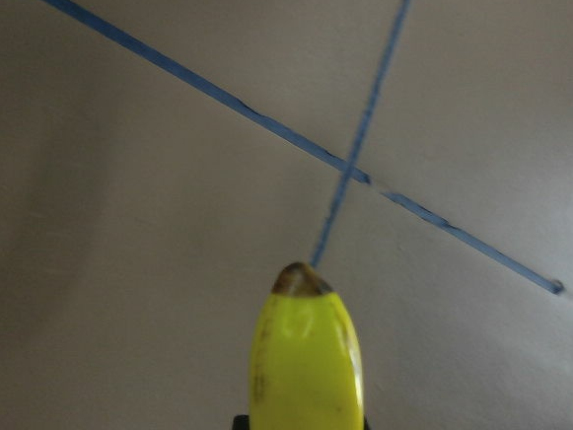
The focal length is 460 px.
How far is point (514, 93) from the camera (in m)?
0.49
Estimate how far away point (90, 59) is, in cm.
32.4
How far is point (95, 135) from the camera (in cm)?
32.4
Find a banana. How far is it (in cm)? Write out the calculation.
Position in the image: (305, 360)
Endpoints: (252, 346), (358, 346)
Size in the image = 358 − 252 = 106 px
Real size ≈ 3.2 cm
Depth = focal length × real size / size in the image = 460 × 3.2 / 106 = 13.9 cm
